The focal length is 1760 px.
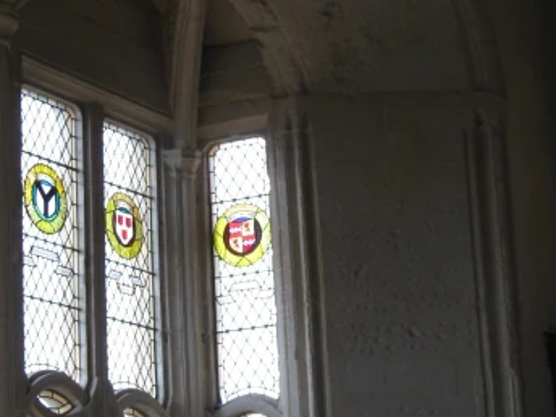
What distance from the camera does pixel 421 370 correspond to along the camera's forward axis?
36.0ft

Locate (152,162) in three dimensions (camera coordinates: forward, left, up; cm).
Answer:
(1417, 101, 37)

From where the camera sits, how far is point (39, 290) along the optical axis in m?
12.5

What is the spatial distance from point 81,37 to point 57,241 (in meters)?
1.64

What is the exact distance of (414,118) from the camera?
11.4 m

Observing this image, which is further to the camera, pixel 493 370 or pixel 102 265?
pixel 102 265

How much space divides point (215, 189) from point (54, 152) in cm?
173

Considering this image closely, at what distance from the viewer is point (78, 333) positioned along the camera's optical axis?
42.3 ft

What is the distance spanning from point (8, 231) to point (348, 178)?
2390 mm

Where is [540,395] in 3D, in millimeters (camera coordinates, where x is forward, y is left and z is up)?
(11223, -1663, -1183)

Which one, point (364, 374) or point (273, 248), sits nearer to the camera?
point (364, 374)

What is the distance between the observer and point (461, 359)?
35.9ft

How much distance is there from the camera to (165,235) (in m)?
14.0

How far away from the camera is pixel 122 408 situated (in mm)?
12995

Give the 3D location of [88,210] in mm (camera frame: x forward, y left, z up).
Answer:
(13180, 1424, -18)

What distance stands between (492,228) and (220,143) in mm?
3714

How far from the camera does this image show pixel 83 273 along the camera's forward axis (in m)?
13.0

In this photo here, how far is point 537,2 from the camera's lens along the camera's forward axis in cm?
1238

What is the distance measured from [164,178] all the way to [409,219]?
341 centimetres

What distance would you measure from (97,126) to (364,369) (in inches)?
137
